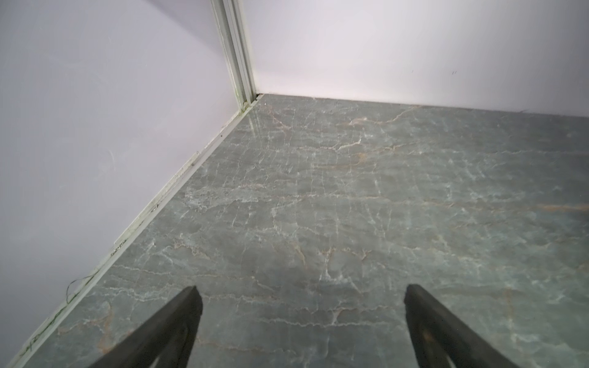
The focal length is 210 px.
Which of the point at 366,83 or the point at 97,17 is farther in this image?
the point at 366,83

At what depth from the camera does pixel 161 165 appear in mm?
309

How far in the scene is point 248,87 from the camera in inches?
18.10

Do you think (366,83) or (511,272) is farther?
(366,83)

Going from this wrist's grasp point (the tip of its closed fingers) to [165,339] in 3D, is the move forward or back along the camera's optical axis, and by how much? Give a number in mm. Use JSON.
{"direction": "back", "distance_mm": 20}

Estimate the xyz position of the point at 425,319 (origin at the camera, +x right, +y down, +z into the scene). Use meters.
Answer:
(0.048, 0.049, 0.078)

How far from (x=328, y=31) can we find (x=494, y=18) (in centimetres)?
24.1

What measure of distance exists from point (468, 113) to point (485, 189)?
6.52 inches

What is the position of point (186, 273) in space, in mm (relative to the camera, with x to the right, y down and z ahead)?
(-106, 81, 195)

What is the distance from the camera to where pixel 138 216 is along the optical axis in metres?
0.290

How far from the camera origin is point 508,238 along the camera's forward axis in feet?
0.631

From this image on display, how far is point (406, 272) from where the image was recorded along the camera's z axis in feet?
0.590

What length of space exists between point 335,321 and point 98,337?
0.189m

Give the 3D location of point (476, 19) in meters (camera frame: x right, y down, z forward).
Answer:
(0.261, -0.221, 0.303)

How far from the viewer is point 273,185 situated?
0.863 ft

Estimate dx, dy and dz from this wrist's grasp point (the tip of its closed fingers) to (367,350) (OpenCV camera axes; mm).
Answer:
(50, 61, 53)

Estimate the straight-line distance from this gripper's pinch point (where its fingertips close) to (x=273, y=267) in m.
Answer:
0.104

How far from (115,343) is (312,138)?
0.967ft

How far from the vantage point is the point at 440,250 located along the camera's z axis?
0.624ft

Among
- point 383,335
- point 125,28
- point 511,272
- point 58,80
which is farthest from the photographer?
point 125,28

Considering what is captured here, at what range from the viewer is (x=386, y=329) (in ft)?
0.505

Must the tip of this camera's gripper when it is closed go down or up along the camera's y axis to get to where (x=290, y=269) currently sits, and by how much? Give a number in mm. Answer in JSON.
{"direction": "down", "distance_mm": 25}

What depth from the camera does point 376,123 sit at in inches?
13.33

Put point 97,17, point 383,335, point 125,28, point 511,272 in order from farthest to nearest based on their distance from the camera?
1. point 125,28
2. point 97,17
3. point 511,272
4. point 383,335

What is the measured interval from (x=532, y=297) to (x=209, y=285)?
0.263 meters

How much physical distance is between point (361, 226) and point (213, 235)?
156 mm

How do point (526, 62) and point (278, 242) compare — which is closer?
point (278, 242)
